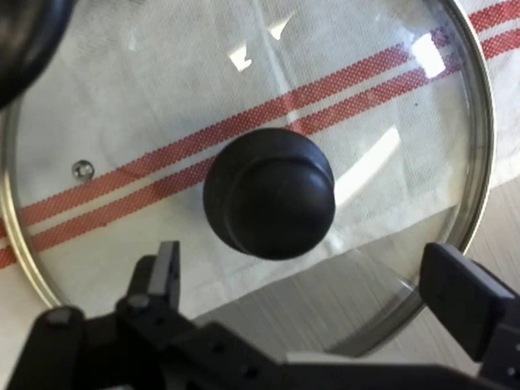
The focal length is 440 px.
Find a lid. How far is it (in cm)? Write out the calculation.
Pixel: (184, 69)
Opposite edges: (5, 173), (489, 173)
Span in pixels = 489 - 5 = 484 px
Real span: about 25.1 cm
Depth = focal length * real span / span in pixels = 440 * 25.1 / 484 = 22.8 cm
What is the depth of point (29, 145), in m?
0.210
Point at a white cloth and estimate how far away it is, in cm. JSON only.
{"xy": [149, 78], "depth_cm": 20.7}
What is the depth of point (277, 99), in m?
0.217
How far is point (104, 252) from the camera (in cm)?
23.0
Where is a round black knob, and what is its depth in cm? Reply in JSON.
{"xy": [269, 182], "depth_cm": 17.1}
